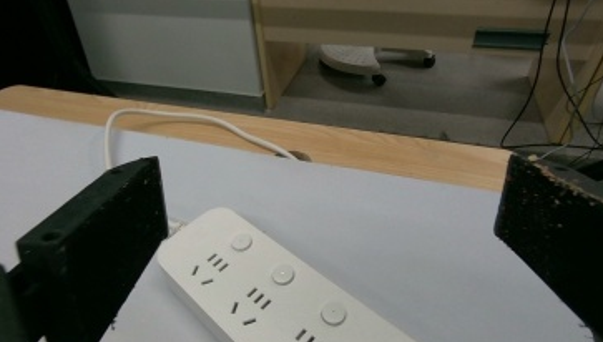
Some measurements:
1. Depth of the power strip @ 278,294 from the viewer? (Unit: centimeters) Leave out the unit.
23.0
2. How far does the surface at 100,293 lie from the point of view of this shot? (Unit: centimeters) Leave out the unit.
6.8
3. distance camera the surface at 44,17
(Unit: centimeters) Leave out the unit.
125.1
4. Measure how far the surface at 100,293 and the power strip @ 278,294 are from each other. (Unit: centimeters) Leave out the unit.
17.3
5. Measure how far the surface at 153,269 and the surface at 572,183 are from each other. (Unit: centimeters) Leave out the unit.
28.3
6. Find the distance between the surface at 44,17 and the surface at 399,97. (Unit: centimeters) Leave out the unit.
145.1
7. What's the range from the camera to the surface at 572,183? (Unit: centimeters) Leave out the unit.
7.6
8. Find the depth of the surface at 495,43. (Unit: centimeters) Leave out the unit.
126.2
